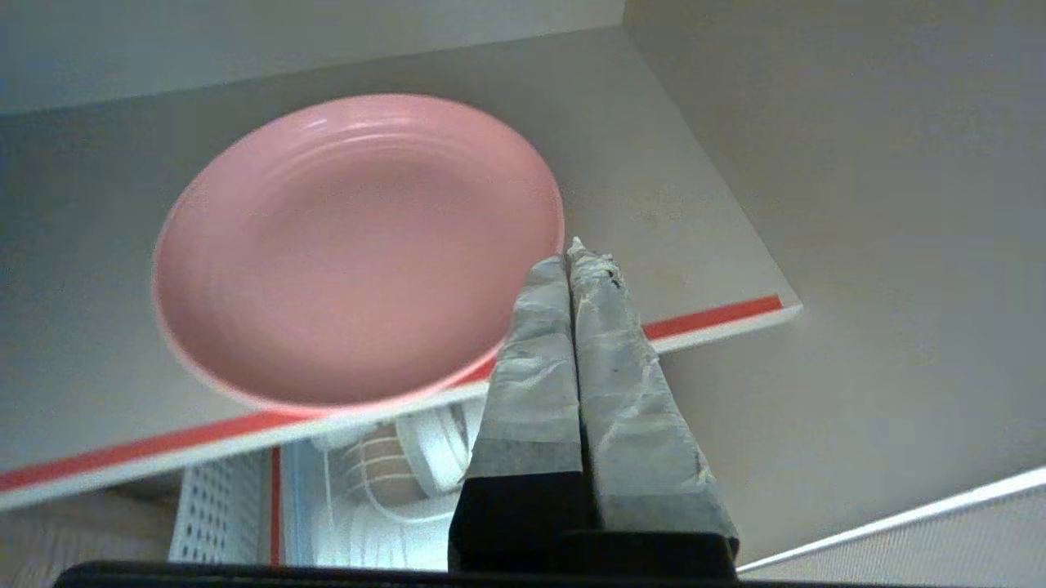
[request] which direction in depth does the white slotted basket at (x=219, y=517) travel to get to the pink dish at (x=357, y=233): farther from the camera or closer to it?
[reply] closer
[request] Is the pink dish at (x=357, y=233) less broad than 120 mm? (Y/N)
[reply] N
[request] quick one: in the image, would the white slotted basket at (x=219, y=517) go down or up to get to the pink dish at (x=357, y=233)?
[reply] up
